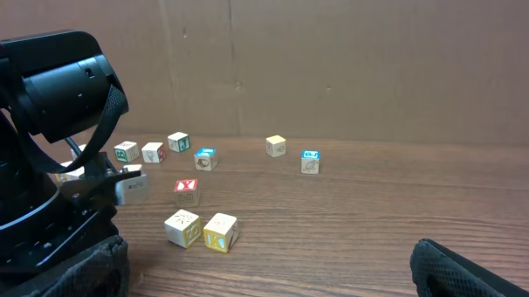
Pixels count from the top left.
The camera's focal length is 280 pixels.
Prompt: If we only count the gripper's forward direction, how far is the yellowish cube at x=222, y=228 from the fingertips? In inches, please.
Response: Around 7.3 in to go.

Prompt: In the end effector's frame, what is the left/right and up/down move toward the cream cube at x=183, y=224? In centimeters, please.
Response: The alignment correction needed for the cream cube at x=183, y=224 in the gripper frame is 11.2 cm to the left and 15.0 cm down.

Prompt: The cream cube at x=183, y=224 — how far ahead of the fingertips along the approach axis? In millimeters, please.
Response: 195 mm.

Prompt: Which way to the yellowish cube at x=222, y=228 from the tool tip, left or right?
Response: Left, no doubt.

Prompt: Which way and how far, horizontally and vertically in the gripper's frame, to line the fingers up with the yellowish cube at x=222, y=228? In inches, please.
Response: Shift 2.5 in to the left and 5.9 in down.

